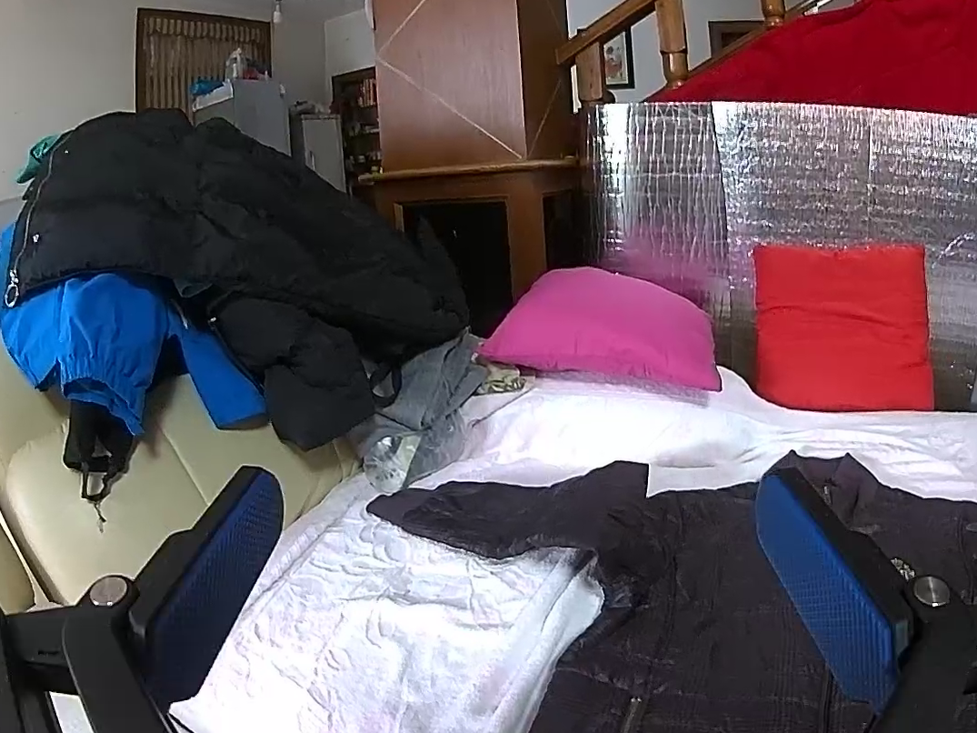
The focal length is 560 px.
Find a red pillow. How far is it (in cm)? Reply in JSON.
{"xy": [838, 315], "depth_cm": 101.6}
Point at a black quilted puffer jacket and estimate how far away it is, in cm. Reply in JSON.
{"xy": [692, 726], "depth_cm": 34.1}
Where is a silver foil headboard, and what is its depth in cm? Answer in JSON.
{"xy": [692, 184], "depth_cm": 120.9}
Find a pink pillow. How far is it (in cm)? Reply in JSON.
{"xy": [581, 319], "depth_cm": 92.9}
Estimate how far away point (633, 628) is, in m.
0.468
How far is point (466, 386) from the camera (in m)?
0.936
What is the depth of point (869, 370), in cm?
93.3
